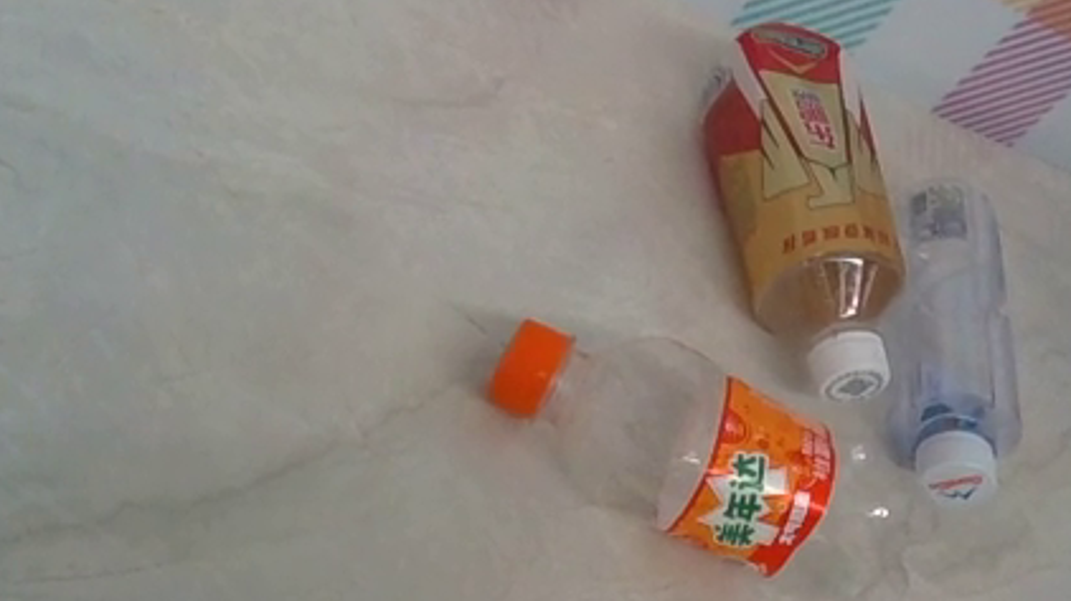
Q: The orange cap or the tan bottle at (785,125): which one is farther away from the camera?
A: tan bottle
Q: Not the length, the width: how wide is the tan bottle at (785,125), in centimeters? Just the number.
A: 6.5
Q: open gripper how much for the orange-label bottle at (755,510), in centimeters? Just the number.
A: 4.1
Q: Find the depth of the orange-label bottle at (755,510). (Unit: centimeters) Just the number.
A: 31.5
